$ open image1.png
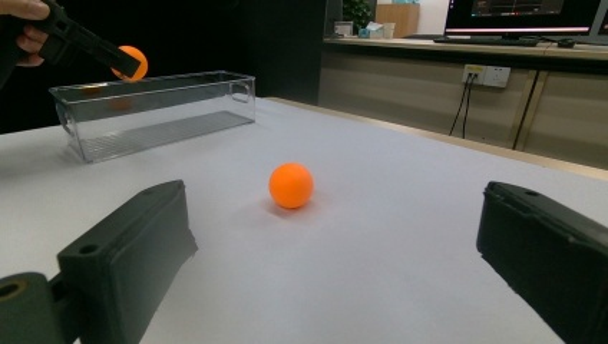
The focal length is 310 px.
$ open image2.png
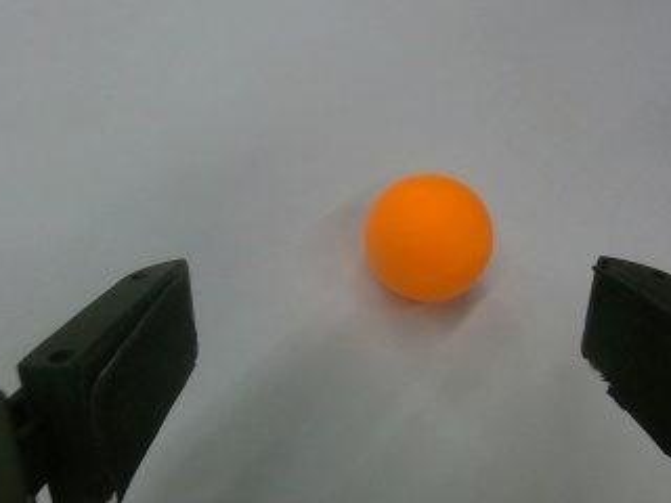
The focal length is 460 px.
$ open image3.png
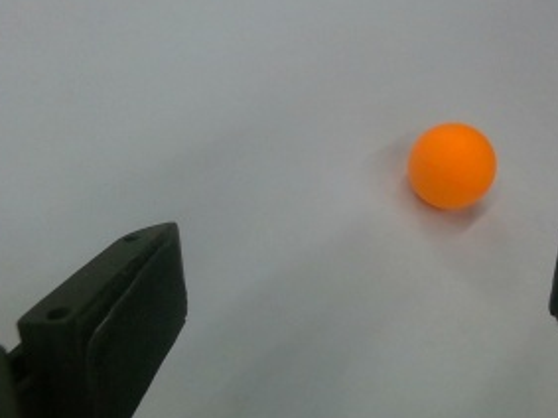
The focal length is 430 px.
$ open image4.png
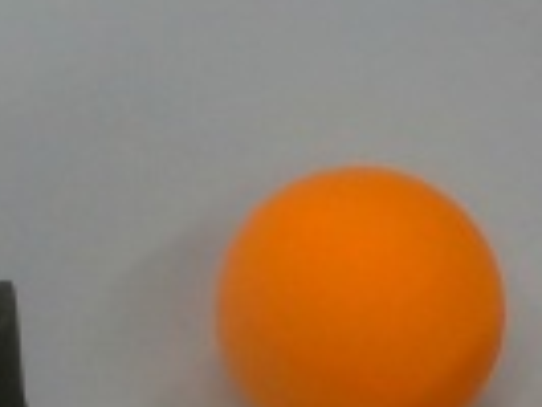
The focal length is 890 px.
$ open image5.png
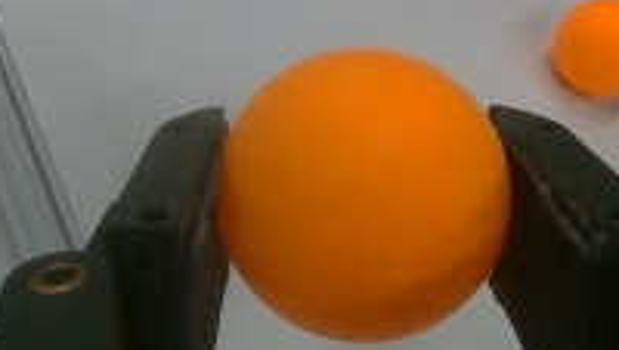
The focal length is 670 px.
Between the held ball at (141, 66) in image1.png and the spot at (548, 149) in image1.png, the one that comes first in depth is the held ball at (141, 66) in image1.png.
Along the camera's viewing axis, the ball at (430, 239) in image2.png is 0.127 m out.
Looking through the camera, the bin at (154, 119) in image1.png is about 0.396 m away.
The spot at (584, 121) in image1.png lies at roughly 1.179 m from the camera.
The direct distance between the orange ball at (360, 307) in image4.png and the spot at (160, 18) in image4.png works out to 0.100 m.
